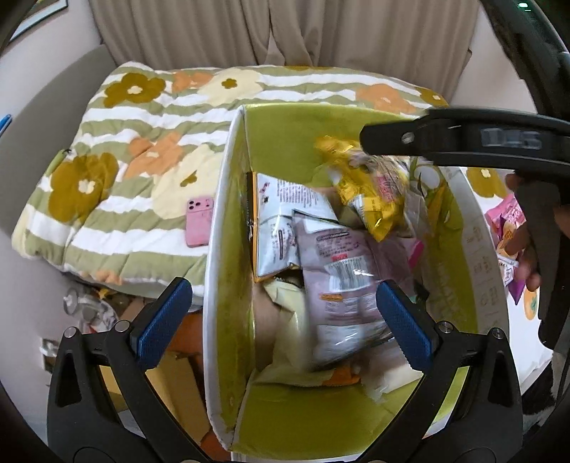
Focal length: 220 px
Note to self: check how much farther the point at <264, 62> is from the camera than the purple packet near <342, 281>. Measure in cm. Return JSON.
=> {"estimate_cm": 80.1}
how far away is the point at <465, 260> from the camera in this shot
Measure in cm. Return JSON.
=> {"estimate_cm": 17.5}
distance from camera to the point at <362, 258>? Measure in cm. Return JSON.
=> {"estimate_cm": 16.0}
